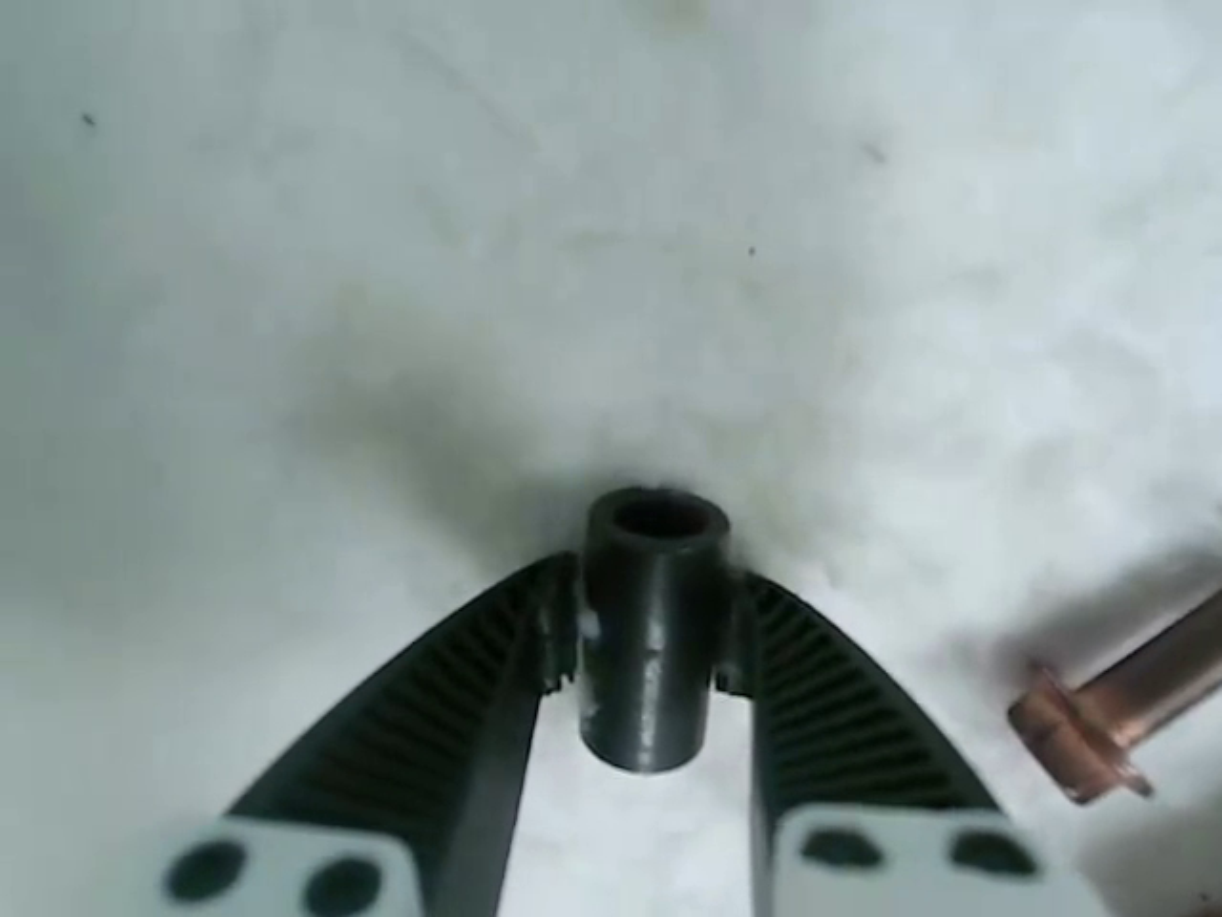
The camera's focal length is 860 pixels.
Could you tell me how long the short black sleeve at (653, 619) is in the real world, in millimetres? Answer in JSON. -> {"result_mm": 39}
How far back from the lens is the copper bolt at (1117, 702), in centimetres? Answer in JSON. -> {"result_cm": 10.9}
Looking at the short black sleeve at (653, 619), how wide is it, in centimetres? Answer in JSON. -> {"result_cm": 1.9}
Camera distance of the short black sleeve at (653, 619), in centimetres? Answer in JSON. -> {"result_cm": 10.7}
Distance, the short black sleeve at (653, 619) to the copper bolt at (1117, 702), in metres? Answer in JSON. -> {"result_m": 0.059}
